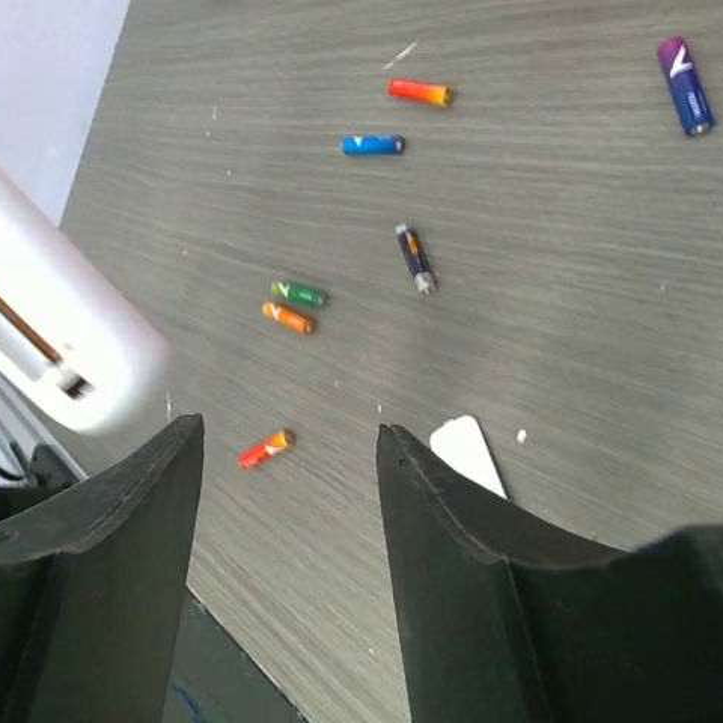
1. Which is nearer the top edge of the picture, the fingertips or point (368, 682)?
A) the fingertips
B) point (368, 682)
A) the fingertips
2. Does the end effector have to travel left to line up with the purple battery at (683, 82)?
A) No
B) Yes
A) No
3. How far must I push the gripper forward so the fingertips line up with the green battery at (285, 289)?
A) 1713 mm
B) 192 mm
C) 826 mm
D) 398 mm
B) 192 mm
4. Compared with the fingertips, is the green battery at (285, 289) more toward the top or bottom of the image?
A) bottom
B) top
B) top
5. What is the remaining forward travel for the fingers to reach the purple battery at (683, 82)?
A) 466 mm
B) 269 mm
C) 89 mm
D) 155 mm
D) 155 mm
